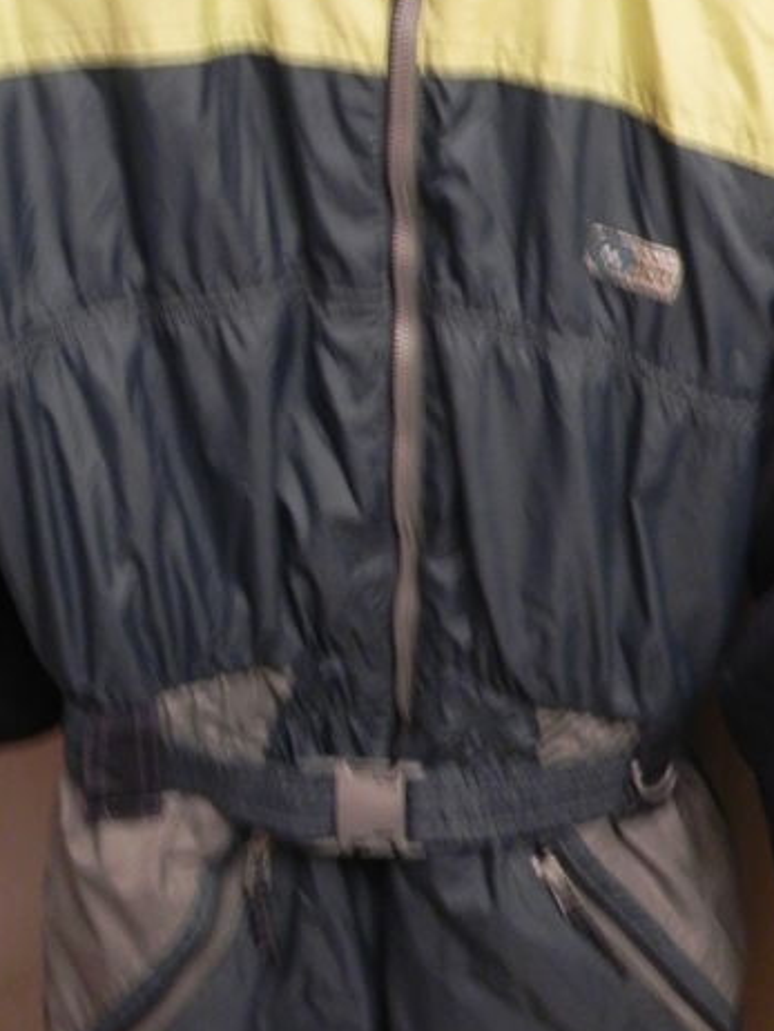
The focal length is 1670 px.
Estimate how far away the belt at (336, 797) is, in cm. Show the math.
Opposite edges: (66, 755), (668, 793)
True size ≈ 31.2 cm
Apparent size = √((668 - 66)² + (793 - 755)²) = 603 px
Depth = focal length · true size / apparent size = 1670 · 31.2 / 603 = 86.4 cm
